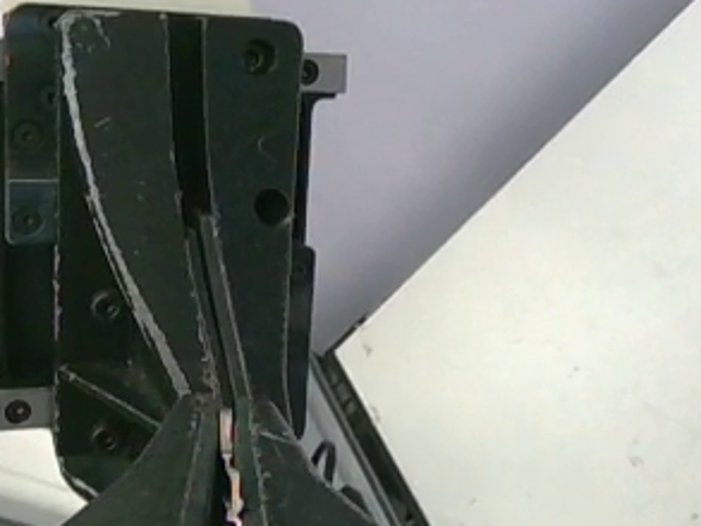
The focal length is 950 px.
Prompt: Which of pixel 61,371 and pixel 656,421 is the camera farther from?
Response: Pixel 656,421

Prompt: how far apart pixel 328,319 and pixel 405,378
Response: 0.142 m

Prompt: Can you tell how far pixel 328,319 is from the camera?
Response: 0.881 m

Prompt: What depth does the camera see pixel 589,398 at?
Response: 0.638 m

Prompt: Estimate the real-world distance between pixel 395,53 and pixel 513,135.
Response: 0.140 m

